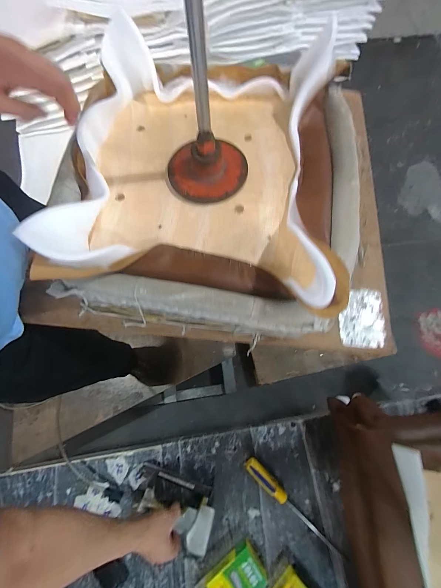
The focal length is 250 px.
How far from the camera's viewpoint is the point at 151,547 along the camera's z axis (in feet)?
1.525

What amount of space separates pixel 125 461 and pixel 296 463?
418 millimetres

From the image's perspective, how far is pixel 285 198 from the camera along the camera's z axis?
445 millimetres

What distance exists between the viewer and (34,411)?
1.099 metres

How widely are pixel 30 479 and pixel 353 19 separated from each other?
2.653 m

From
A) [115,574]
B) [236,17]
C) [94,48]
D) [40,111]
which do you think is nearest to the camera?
[40,111]

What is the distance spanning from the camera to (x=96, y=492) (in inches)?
23.71

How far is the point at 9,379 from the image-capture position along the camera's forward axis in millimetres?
467

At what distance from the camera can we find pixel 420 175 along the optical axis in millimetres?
1755

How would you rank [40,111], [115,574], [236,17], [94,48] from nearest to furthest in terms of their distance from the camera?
[40,111] < [115,574] < [94,48] < [236,17]

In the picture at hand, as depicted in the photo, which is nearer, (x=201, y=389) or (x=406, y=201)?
(x=201, y=389)

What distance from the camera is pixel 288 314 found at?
368 millimetres

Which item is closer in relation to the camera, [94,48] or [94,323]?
[94,323]

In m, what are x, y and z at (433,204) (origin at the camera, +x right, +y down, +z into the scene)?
(1.424, -0.599, 1.667)

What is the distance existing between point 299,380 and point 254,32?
83.08 inches

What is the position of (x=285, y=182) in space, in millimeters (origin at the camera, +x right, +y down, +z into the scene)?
(119, -203, 455)

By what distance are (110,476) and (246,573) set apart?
1.167 feet

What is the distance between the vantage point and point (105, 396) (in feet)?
3.701

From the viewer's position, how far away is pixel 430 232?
5.192 ft

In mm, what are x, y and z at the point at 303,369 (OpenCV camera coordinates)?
(414, 374, 1235)

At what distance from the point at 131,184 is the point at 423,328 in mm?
1693

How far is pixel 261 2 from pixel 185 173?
1753mm

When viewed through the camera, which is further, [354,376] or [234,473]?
[354,376]
